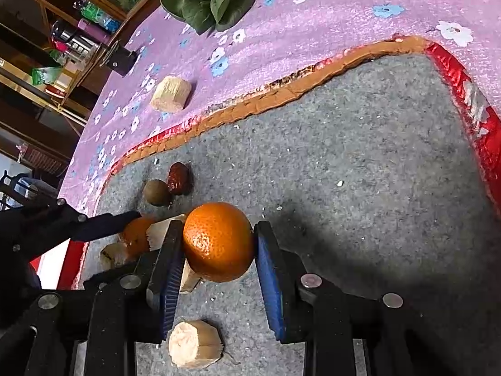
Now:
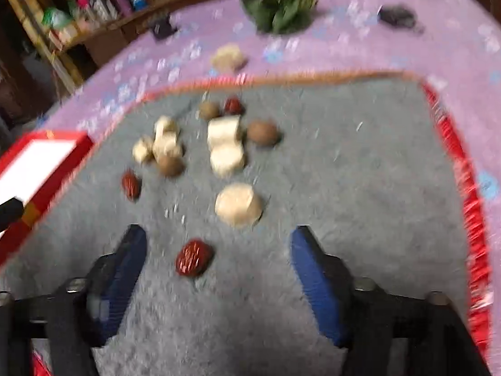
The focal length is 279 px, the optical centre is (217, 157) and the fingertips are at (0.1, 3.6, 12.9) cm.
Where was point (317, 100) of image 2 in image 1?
[277, 135]
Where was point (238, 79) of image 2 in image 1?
[183, 125]
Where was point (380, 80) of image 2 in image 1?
[364, 67]
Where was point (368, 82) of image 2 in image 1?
[346, 75]
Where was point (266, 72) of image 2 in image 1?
[210, 101]
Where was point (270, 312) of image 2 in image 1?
out of view
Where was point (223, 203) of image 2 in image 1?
[173, 352]
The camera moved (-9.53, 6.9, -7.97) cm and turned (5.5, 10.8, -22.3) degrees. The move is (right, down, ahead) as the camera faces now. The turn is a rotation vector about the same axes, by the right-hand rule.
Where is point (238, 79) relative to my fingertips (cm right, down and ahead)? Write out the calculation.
Match in image 1: (183, 125)
Lens distortion: small
With the camera's turn undone = (183, 125) rotated by (-5.5, -10.8, 22.3) degrees = (140, 130)
Shift in x = 140 - 238 = -98 px
Pixels from centre = 140 - 217 = -77 px
Depth = (focal length * move right - pixels from centre * move ahead) / shift = (279 * (-9.53) - (-77) * (-7.97)) / (-98) = (-2658.87 - 613.69) / (-98) = -3272.56 / (-98) = 33.4 cm
Right of the camera ≈ 2.6 cm
Down from the camera ≈ -9.5 cm
Offset = (right, down, depth) - fingertips = (2.6, -9.5, 33.4) - (0.1, 3.6, 12.9) = (2.5, -13.1, 20.5) cm
If I closed now, would that point be between the fingertips? no
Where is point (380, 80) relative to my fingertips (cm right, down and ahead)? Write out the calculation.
Match in image 1: (364, 67)
Lens distortion: too large to triangulate
Estimated depth ≈ 23.3 cm
Right of the camera ≈ 16.1 cm
Down from the camera ≈ -7.5 cm
Offset = (right, down, depth) - fingertips = (16.1, -7.5, 23.3) - (0.1, 3.6, 12.9) = (16.0, -11.1, 10.4) cm
If I closed now, would that point be between the fingertips? no
